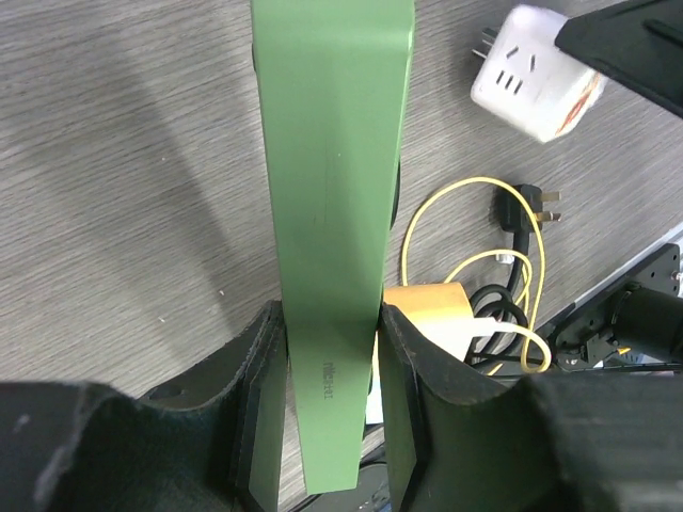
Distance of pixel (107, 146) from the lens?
196 mm
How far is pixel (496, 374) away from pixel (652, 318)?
159 mm
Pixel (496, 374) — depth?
358 mm
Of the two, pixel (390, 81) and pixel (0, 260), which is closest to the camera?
Pixel (390, 81)
